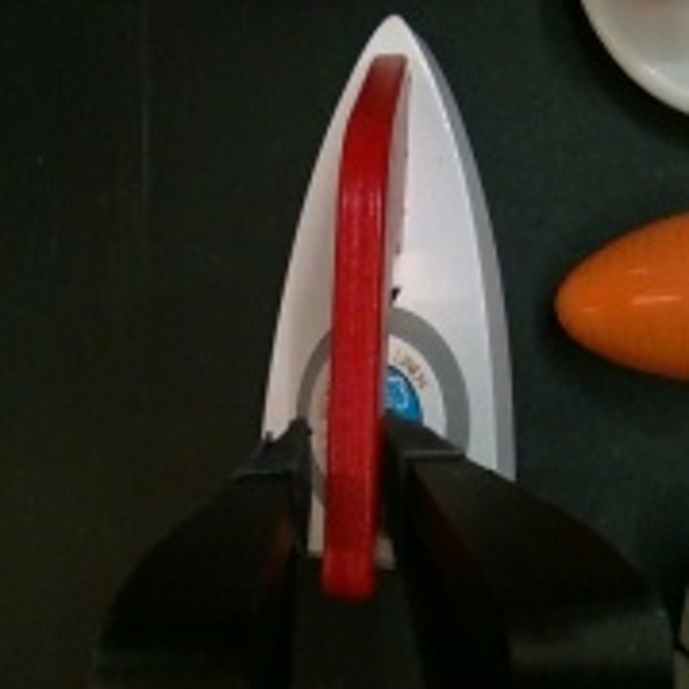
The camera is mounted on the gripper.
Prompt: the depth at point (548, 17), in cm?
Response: about 19.8 centimetres

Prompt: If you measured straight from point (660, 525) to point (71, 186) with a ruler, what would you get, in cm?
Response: about 21.9 centimetres

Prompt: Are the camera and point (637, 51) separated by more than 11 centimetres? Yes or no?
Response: yes

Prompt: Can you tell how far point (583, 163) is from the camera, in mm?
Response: about 193 millimetres

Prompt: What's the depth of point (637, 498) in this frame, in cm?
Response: about 18.4 centimetres

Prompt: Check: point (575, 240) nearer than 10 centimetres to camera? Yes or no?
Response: no

